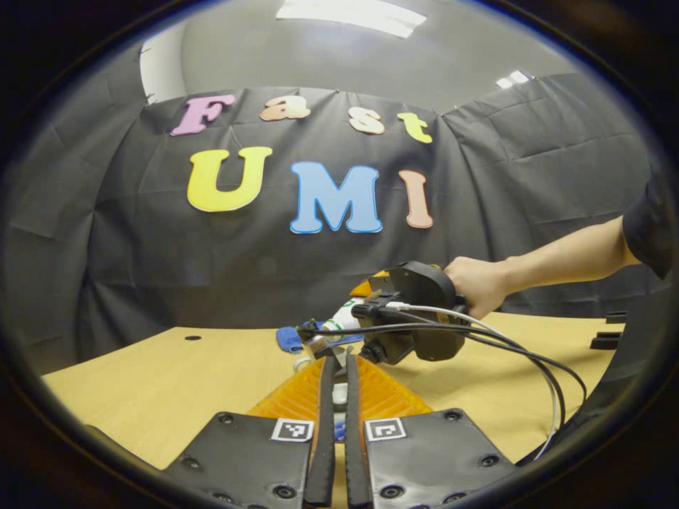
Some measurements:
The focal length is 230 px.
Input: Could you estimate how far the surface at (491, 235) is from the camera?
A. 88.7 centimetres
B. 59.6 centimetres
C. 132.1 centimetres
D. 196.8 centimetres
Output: A
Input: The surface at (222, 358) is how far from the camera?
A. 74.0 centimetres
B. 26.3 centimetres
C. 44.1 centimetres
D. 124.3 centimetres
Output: C
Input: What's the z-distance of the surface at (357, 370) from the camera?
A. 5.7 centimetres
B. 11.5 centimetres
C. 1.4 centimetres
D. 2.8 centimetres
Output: B
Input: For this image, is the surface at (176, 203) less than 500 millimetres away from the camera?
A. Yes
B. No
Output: B
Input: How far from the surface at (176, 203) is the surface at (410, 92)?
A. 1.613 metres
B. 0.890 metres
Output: A
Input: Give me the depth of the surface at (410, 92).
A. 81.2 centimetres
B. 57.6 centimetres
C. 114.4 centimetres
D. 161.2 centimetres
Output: C
